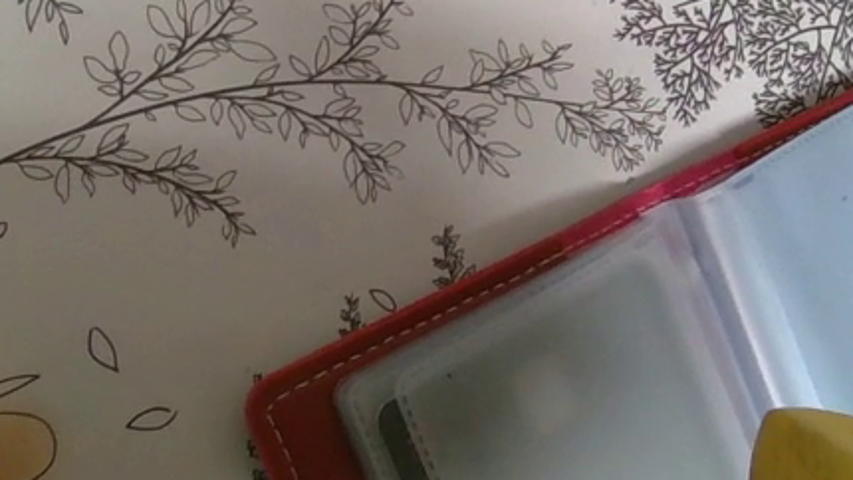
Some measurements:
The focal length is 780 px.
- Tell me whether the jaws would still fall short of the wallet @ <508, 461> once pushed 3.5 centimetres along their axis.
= No
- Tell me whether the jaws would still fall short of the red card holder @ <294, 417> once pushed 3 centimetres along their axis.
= No
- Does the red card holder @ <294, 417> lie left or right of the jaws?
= left
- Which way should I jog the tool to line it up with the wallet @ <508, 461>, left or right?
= right
